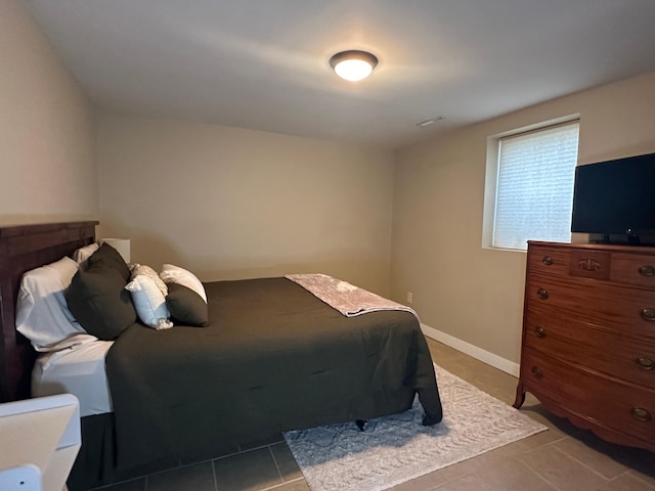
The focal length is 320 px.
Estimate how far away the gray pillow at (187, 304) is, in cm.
180.2
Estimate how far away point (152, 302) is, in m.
1.755
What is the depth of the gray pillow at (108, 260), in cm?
198.8
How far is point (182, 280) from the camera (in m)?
2.214
